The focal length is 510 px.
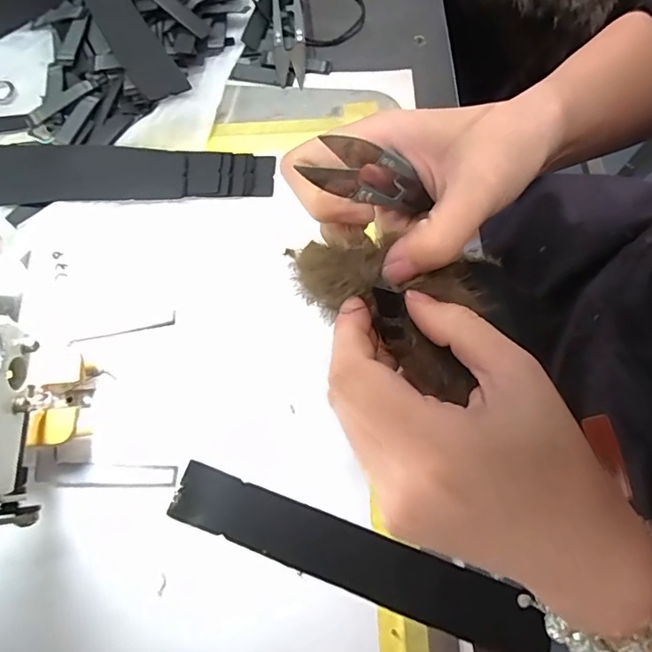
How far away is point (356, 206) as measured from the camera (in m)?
0.191

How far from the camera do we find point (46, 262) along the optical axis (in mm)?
324

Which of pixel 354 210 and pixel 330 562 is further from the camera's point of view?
pixel 330 562

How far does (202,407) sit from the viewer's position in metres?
0.301

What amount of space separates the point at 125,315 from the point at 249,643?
18.6cm

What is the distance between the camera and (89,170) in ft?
1.088

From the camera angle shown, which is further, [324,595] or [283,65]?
[283,65]

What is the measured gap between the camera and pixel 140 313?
31.7 cm

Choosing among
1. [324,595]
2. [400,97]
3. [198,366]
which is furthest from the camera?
[400,97]

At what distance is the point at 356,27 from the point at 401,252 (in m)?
0.248

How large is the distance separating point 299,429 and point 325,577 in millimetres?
74

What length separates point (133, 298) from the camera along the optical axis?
0.320 m

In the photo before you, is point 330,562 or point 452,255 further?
point 330,562

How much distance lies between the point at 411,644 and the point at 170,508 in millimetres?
140

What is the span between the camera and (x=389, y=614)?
0.271m

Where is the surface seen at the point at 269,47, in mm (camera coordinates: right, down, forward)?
(-40, -201, 354)

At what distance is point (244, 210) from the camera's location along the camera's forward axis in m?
0.327

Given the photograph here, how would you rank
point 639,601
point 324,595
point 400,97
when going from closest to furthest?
point 639,601 → point 324,595 → point 400,97

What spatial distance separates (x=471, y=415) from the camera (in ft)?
0.526

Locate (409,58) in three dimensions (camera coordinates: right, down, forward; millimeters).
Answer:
(60, -194, 348)

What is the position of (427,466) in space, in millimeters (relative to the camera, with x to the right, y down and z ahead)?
(30, 40, 150)

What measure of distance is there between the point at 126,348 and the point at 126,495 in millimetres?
80

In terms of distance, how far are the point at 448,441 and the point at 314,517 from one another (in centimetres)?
14.9
